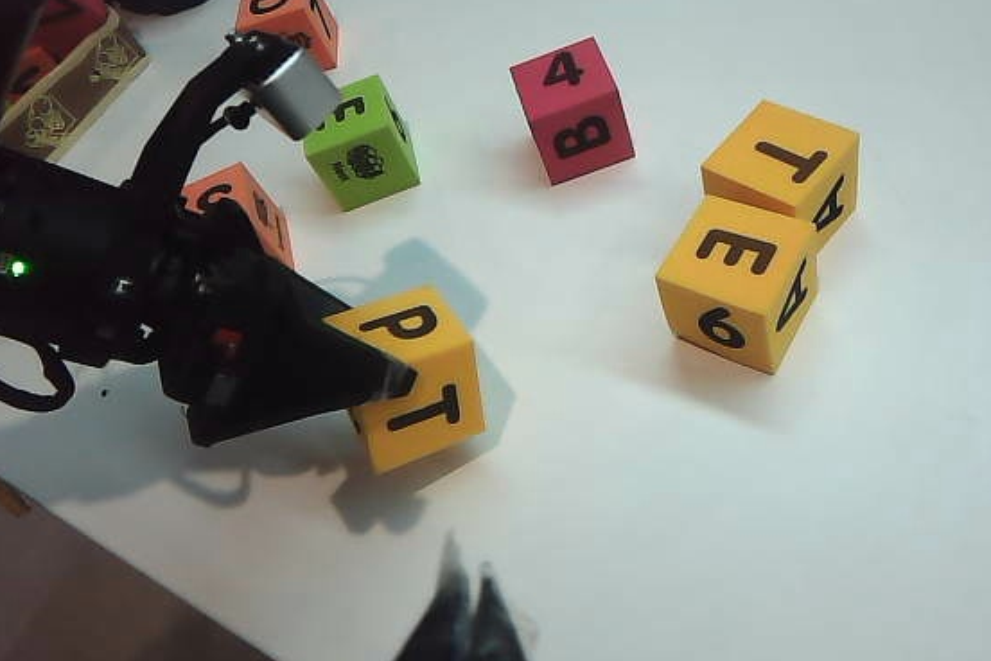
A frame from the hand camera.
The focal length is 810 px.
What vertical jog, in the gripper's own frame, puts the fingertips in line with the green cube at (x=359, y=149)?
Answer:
down by 10.2 cm
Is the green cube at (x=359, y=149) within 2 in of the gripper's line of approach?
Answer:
nope
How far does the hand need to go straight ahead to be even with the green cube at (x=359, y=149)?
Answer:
37.0 cm
